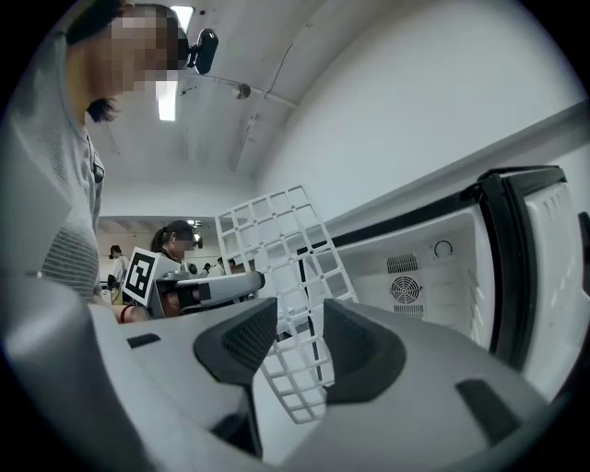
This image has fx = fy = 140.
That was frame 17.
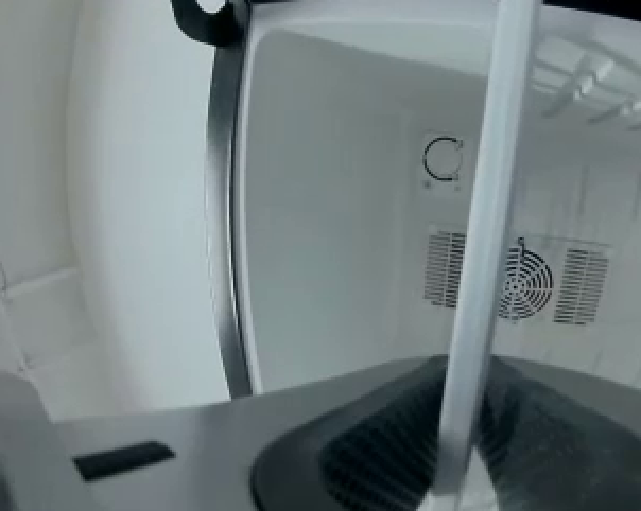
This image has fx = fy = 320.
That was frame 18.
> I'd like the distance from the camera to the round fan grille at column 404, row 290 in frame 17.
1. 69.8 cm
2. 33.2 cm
2. 33.2 cm
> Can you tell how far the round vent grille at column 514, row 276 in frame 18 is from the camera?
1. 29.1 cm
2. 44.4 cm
1. 29.1 cm
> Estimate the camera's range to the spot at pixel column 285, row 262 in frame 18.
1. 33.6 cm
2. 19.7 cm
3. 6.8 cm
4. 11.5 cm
2. 19.7 cm
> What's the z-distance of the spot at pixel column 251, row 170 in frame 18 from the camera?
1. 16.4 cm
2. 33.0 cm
1. 16.4 cm
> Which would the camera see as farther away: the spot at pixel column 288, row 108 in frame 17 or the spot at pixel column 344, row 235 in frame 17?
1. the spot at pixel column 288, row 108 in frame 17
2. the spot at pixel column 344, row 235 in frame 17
1. the spot at pixel column 288, row 108 in frame 17
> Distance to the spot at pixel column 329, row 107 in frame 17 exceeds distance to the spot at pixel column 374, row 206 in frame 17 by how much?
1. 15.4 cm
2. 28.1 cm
1. 15.4 cm
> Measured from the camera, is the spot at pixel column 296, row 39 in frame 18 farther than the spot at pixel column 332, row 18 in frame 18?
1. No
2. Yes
2. Yes
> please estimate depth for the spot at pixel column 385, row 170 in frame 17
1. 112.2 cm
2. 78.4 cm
2. 78.4 cm
